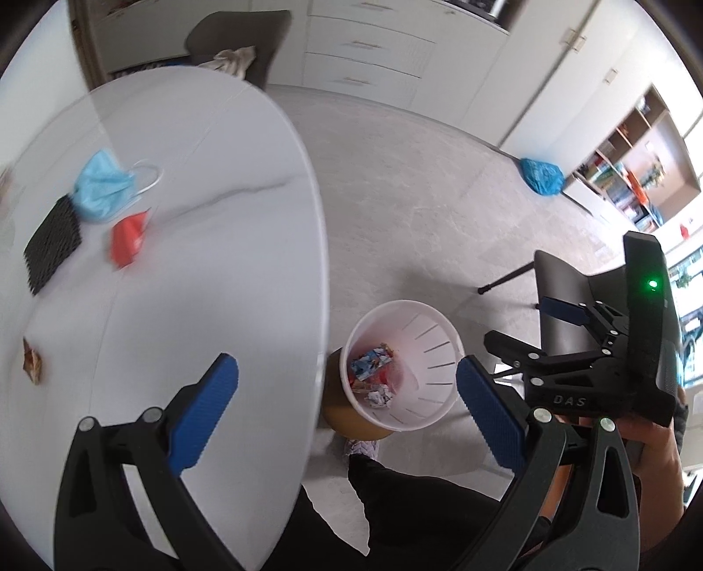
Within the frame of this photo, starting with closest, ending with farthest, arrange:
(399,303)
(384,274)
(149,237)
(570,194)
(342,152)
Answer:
1. (149,237)
2. (399,303)
3. (384,274)
4. (342,152)
5. (570,194)

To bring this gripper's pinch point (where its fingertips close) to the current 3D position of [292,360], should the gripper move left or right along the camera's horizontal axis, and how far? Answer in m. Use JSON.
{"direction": "left", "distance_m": 0.048}

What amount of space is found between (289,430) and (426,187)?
1.45 meters

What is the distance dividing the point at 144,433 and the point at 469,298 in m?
1.29

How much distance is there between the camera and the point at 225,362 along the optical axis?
0.10 m

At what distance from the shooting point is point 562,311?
196 mm

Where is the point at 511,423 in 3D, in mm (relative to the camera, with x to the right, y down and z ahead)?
(52, 43, 65)

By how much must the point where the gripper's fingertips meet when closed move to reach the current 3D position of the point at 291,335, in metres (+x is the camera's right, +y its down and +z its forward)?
(-0.050, 0.011, 0.114)

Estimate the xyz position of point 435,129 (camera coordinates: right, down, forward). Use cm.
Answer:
(65.1, -113.8, 165.8)

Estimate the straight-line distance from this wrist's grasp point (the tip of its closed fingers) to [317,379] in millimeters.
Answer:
118

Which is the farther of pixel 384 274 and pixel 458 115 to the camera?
pixel 458 115

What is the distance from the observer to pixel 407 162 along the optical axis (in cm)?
144.0

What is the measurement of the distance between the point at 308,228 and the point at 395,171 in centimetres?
127.5

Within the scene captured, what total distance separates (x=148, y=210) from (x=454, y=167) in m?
1.71

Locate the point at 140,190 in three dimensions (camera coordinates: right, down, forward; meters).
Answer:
(-0.272, -0.127, 0.265)

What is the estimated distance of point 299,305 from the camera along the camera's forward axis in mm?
256

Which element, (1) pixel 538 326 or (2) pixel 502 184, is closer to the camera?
(1) pixel 538 326

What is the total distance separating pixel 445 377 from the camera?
0.53m

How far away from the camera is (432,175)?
144.3cm

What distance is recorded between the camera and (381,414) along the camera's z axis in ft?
1.75

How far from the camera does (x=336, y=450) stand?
83.7 centimetres

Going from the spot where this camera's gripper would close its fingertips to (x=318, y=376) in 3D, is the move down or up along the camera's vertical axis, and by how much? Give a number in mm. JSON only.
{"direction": "down", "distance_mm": 47}

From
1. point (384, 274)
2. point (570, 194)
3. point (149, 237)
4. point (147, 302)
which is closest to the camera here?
point (147, 302)

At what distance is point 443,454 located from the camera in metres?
0.89

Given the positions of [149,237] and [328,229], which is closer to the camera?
[149,237]

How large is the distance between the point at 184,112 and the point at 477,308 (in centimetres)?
128.6

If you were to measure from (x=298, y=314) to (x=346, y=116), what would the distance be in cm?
170.0
